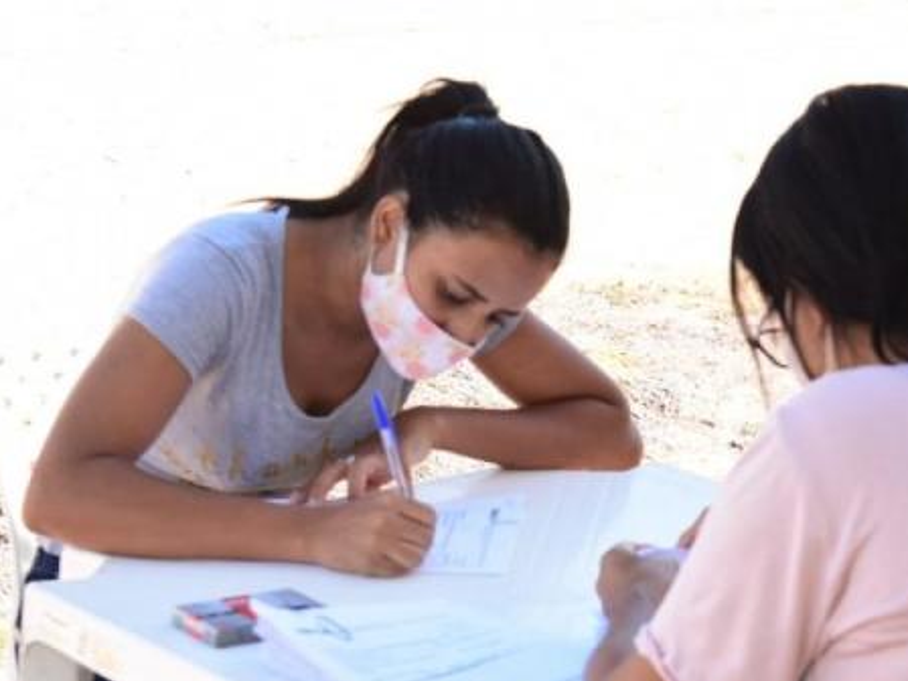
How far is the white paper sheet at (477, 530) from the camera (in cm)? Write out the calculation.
Edges: (421, 569), (520, 499)
Real span: about 13.0 cm
Span in pixels = sqrt((520 - 421)^2 + (569 - 499)^2) = 121 px
Focal length: about 2970 px
Distance = focal length * real span / span in pixels = 2970 * 13.0 / 121 = 319.1 cm
